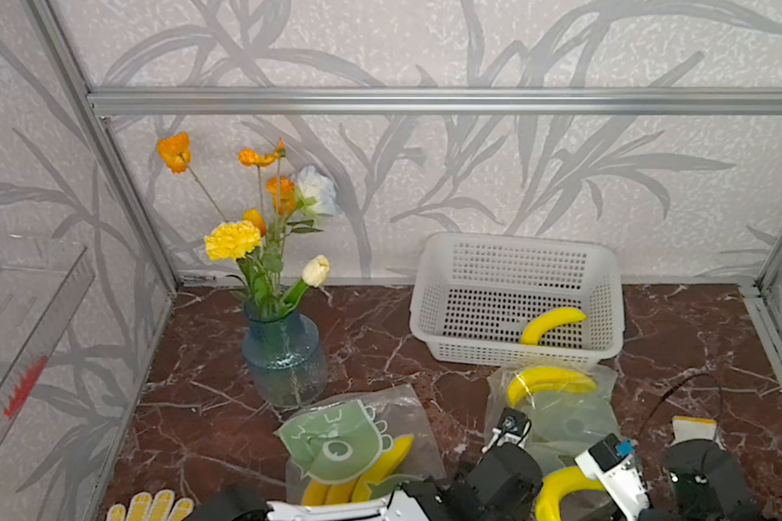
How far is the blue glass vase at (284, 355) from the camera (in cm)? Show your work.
Endpoints: (244, 355), (323, 355)
Real span: about 12.1 cm
Span in pixels = 323 - 244 = 79 px
Focal length: about 620 px
Depth = focal length * real span / span in pixels = 620 * 12.1 / 79 = 95.0 cm
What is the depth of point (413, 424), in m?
1.014
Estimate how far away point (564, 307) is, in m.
1.192
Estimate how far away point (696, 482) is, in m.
0.597
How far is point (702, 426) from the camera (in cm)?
102.3
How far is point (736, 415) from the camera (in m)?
1.039
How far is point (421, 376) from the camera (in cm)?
109.5
